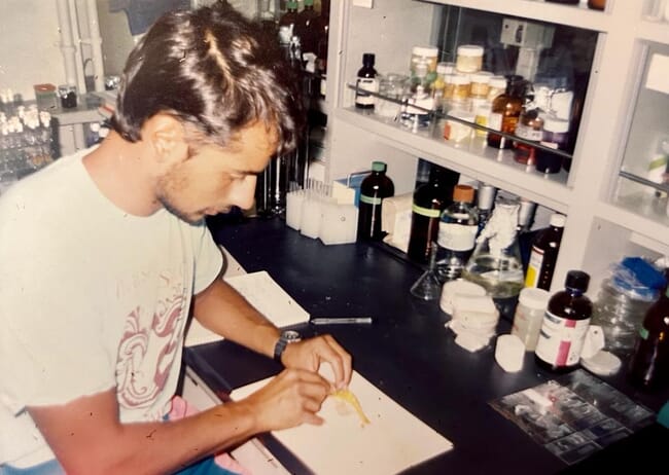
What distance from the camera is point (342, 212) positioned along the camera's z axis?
1646mm

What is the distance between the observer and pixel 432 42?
170 centimetres

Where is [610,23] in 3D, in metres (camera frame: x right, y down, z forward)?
(0.46, -0.36, 1.02)

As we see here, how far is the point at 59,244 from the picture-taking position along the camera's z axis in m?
0.85

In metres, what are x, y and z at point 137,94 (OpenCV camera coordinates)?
(-0.30, -0.22, 0.92)

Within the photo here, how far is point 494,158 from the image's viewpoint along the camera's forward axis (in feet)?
4.23

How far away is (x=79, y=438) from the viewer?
2.81ft

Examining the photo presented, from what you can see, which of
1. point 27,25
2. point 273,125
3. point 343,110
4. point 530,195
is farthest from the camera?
point 27,25

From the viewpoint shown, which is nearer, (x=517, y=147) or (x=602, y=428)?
(x=602, y=428)

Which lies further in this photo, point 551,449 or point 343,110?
point 343,110

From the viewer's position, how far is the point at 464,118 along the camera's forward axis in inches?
54.4

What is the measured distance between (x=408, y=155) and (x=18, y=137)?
127cm

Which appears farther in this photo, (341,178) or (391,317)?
(341,178)

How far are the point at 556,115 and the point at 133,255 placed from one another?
0.84 m

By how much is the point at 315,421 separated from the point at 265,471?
0.21m

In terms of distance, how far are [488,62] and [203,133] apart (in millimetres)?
1045

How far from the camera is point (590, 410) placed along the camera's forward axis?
1082mm

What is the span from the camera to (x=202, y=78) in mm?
875

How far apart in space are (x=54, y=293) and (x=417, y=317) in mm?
771

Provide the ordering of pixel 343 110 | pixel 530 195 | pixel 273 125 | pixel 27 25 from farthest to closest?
1. pixel 27 25
2. pixel 343 110
3. pixel 530 195
4. pixel 273 125

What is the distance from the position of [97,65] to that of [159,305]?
1.43 meters

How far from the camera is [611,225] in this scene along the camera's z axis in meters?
1.18

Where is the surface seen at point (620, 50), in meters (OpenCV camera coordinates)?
(0.48, -0.31, 1.02)
